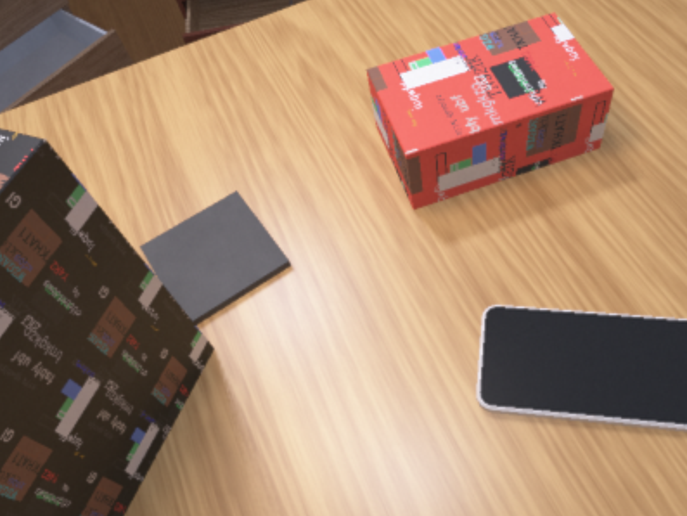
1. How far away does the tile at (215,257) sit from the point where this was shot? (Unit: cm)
49.1
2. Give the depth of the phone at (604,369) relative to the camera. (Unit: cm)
39.1
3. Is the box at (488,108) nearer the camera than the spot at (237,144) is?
yep
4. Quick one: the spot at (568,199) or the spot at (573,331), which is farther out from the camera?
spot at (568,199)
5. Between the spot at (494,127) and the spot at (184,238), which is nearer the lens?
spot at (494,127)
